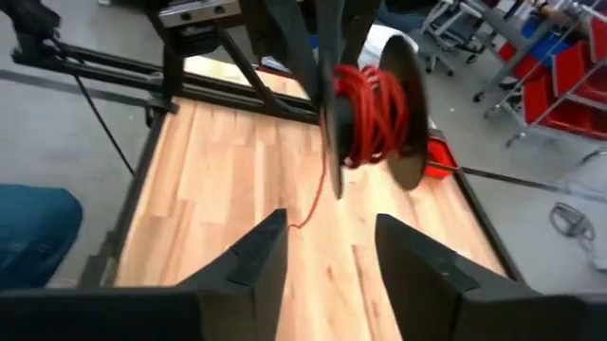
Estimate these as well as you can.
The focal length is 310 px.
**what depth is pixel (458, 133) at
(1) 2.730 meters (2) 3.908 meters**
1

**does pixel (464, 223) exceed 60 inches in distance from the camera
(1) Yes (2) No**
2

